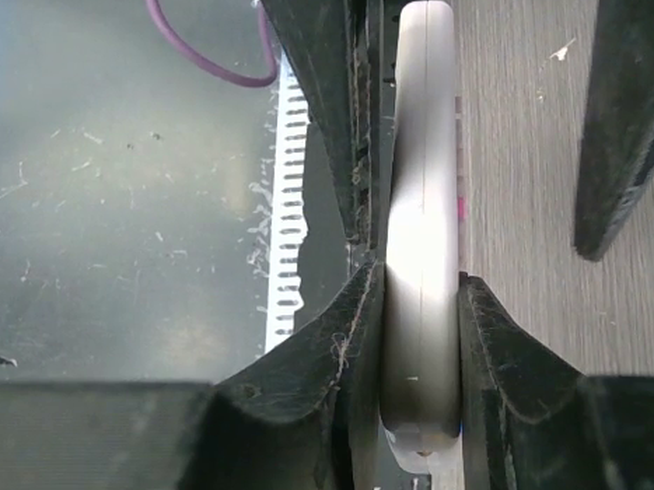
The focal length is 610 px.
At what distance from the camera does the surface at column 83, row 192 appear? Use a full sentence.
The picture puts the surface at column 83, row 192 at a depth of 22.5 inches.
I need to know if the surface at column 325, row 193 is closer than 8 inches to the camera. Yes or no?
no
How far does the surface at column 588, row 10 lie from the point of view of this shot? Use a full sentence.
The scene depth at the surface at column 588, row 10 is 16.3 inches.
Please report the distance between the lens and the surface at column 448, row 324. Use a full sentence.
The depth of the surface at column 448, row 324 is 4.9 inches.
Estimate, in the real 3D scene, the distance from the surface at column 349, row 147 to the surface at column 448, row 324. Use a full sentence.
The surface at column 349, row 147 and the surface at column 448, row 324 are 1.6 inches apart.
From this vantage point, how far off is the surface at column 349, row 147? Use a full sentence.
Measured from the camera, the surface at column 349, row 147 is 4.9 inches away.
